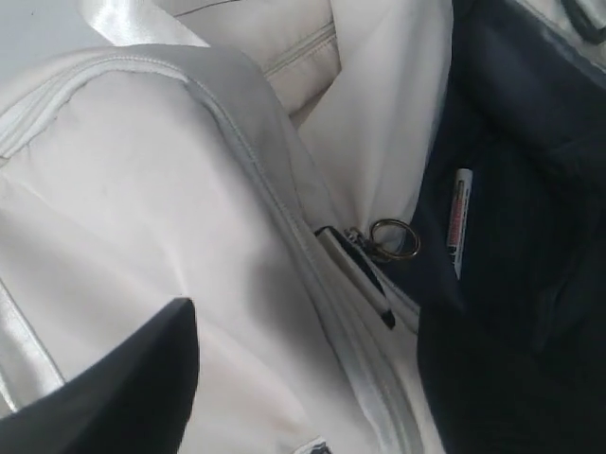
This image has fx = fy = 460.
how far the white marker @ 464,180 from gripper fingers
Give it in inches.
12.6
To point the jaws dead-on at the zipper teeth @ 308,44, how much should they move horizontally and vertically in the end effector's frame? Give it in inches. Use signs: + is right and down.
0.1, -2.4
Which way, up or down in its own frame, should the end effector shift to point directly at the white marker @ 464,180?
down
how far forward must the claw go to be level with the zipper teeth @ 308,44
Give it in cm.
28.3
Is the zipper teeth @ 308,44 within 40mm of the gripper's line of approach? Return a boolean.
false
